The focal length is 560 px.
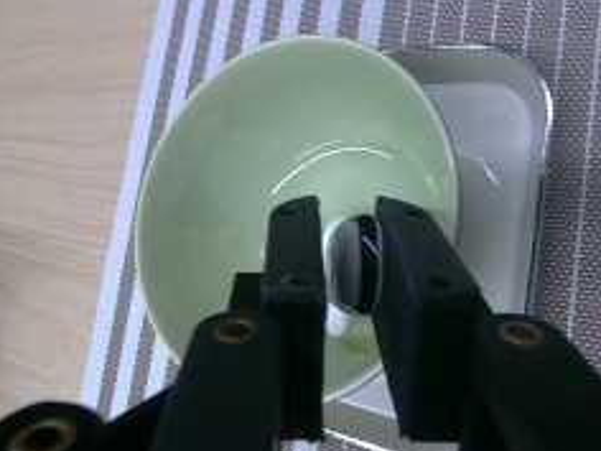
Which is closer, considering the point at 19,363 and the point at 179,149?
the point at 179,149

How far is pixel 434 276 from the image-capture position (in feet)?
0.27

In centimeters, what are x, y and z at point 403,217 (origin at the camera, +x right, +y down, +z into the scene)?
(2.0, -0.2, 10.6)

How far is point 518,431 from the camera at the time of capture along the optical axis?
0.06 m

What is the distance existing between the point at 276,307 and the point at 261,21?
24.1 cm

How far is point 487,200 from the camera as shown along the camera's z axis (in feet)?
0.69

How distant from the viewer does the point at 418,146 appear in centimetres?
19.0

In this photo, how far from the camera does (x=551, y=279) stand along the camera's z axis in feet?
0.65

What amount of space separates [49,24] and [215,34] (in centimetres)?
16.5

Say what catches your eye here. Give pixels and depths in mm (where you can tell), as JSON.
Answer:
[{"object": "bowl", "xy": [261, 151], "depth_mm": 224}, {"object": "handle", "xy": [350, 266]}]

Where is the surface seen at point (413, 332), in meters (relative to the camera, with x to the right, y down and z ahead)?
(0.016, 0.015, 0.078)

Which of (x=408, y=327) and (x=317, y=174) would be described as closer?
(x=408, y=327)

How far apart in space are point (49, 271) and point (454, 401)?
0.32m

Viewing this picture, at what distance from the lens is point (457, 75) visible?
218 mm

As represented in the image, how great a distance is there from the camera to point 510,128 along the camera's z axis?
0.21m

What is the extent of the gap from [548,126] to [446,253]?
4.90 inches

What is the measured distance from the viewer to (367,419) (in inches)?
8.56
